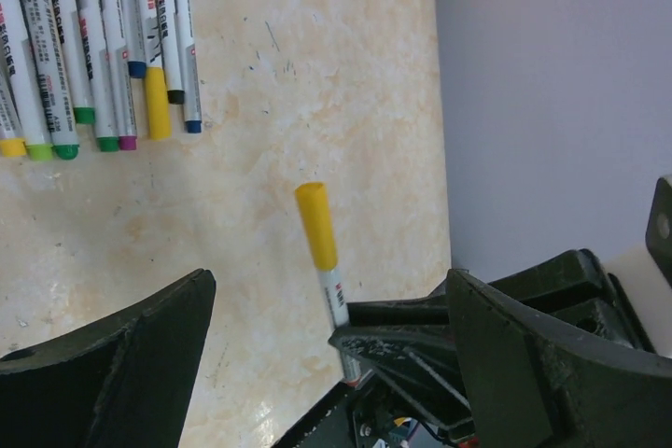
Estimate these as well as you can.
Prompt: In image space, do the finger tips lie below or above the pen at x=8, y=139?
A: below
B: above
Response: A

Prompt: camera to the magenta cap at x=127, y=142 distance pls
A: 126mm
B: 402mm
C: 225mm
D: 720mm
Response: C

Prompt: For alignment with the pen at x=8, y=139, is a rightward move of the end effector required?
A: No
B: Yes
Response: A

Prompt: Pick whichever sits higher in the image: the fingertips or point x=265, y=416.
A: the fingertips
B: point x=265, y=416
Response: A

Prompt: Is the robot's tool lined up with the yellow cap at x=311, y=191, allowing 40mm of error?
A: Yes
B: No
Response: A

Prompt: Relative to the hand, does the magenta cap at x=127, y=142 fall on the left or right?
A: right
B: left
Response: B

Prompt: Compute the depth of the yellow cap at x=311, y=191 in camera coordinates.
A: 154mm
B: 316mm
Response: A

